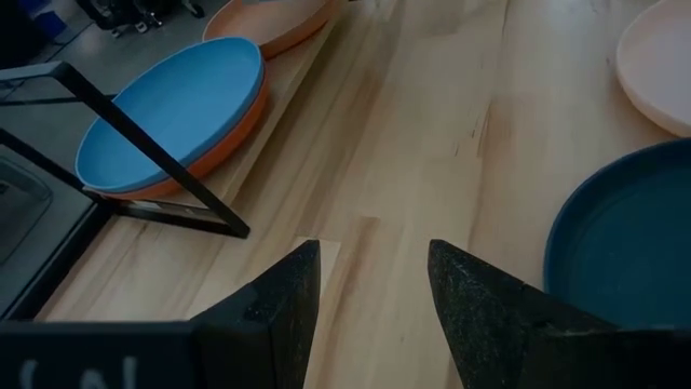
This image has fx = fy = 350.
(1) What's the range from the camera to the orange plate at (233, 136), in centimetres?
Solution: The camera is 28.5 centimetres from the orange plate at (233, 136).
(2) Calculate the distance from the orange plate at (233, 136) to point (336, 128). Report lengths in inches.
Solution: They're about 4.1 inches apart.
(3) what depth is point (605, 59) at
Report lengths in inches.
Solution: Roughly 11.7 inches.
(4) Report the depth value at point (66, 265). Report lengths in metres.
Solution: Point (66, 265) sits about 0.351 metres away.
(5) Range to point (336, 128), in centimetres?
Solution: I'd say 34.7 centimetres.
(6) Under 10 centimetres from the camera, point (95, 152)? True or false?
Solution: False
